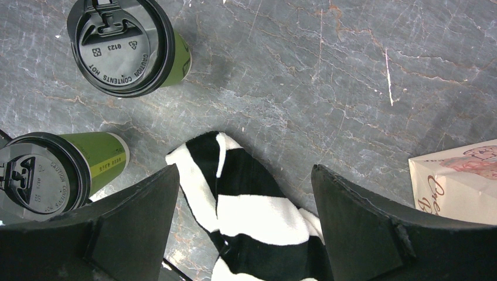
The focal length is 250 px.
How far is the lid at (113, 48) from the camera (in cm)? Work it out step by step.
Physical size ≈ 8.2 cm
Edge pixels: (72, 48), (173, 48)
Size in the image = 173 − 72 = 101 px
Distance from the camera = focal length × physical size ÷ size in the image = 250 × 8.2 ÷ 101 = 20.3 cm
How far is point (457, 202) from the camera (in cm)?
24.2
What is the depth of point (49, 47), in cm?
32.9
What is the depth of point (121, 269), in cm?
8.1
